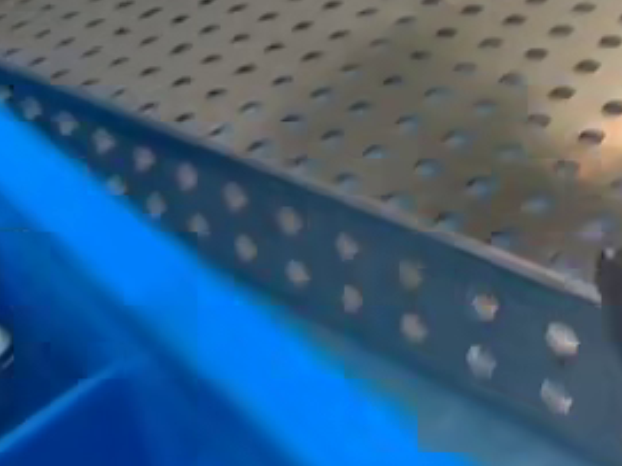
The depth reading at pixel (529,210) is 230 mm.
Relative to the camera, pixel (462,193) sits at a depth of 236 mm.
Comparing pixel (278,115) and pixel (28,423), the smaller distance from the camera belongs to pixel (28,423).
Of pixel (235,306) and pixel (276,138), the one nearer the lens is pixel (235,306).
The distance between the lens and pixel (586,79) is 267 mm.
